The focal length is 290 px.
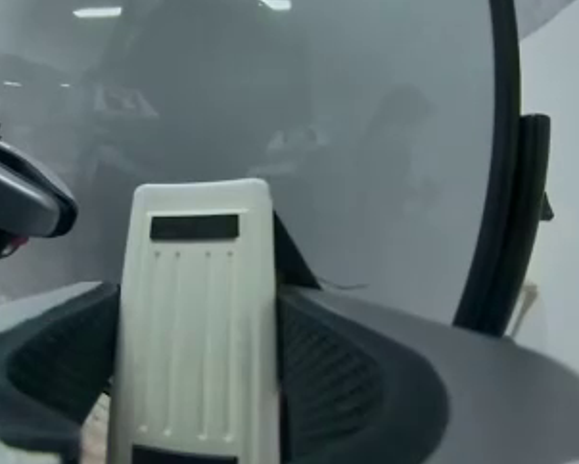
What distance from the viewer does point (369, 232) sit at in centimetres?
21.5

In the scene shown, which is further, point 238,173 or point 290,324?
point 238,173

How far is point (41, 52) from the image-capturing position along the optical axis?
192 mm

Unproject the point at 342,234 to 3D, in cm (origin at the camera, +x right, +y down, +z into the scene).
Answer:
(3.7, 0.2, 21.6)

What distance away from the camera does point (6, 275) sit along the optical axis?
0.269 m

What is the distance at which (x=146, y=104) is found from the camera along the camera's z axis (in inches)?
7.92

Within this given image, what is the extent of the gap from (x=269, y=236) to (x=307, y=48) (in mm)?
156

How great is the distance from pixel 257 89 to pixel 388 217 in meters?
0.130

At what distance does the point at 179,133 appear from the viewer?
0.206 metres

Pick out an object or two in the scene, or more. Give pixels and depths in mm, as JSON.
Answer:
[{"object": "white eraser", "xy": [198, 336], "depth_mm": 87}]

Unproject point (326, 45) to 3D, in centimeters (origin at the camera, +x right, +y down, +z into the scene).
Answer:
(3.4, -12.8, 18.1)

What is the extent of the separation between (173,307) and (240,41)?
191 mm

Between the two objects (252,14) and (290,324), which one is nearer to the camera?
(290,324)

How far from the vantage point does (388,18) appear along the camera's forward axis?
173 millimetres

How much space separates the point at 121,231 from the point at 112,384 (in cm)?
18.3

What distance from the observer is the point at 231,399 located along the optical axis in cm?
8.4

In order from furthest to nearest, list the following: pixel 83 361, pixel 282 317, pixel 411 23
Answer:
pixel 411 23
pixel 282 317
pixel 83 361

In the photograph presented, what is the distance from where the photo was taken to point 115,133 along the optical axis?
0.209m
